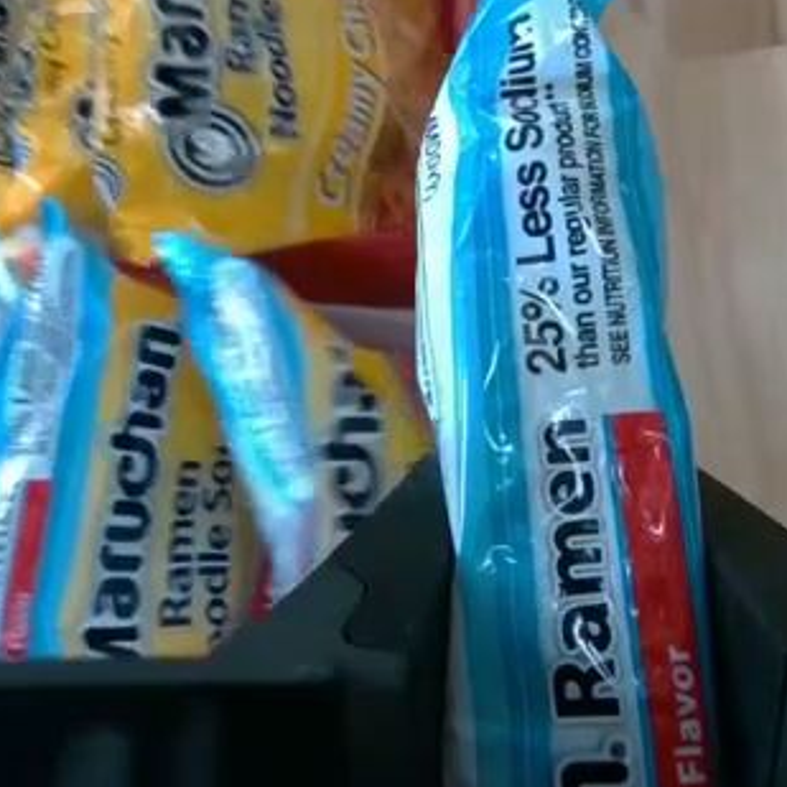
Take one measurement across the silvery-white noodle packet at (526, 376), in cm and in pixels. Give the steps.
Actual size ≈ 2.5 cm
Opposite edges: (424, 384), (673, 365)
Size in pixels = √((673 - 424)² + (384 - 365)²) = 250 px
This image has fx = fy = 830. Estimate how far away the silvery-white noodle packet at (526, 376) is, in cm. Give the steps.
Distance = focal length × actual size / size in pixels = 830 × 2.5 / 250 = 8.3 cm
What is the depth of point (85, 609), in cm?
16.4
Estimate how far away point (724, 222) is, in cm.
25.8
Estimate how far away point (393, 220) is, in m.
0.215
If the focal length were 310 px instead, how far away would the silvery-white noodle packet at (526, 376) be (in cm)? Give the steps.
Distance = focal length × actual size / size in pixels = 310 × 2.5 / 250 = 3.1 cm
